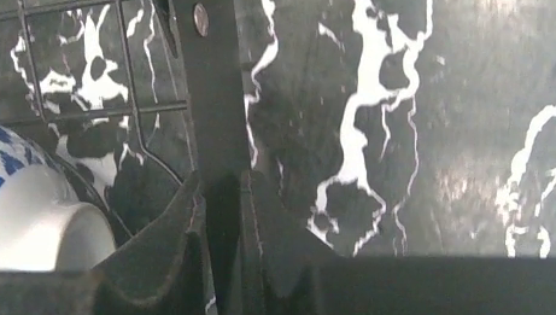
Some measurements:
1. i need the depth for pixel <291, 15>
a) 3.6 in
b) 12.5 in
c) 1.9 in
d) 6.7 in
d) 6.7 in
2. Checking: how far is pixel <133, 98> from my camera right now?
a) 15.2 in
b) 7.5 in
b) 7.5 in
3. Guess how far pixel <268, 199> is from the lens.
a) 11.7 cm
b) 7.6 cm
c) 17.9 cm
a) 11.7 cm
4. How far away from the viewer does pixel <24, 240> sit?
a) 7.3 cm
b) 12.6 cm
b) 12.6 cm
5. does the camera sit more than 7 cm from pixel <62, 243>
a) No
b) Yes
b) Yes
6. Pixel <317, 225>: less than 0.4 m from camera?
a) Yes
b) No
a) Yes
